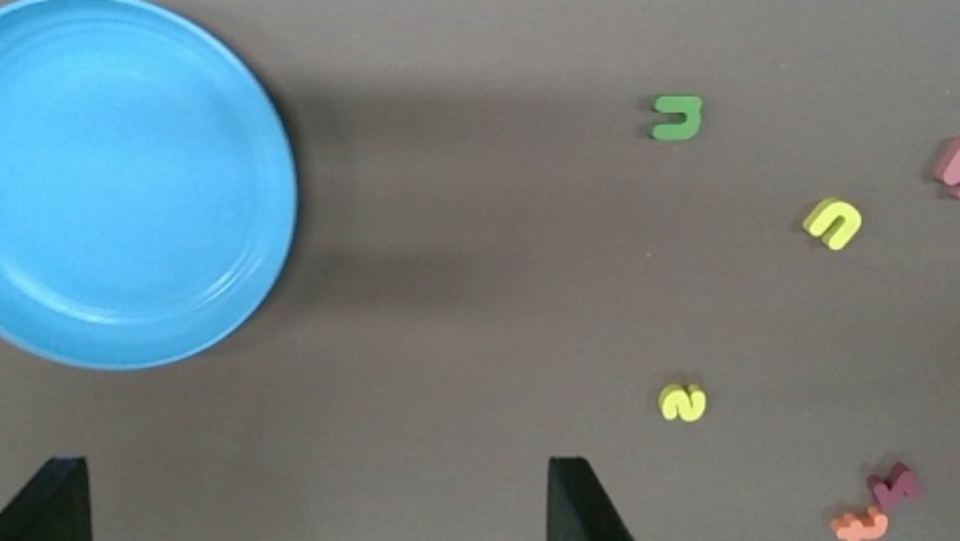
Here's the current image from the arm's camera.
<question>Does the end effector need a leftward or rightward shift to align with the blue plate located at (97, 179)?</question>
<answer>left</answer>
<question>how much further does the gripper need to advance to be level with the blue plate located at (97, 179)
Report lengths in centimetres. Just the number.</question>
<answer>24.7</answer>
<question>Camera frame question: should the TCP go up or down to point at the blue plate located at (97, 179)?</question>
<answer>up</answer>
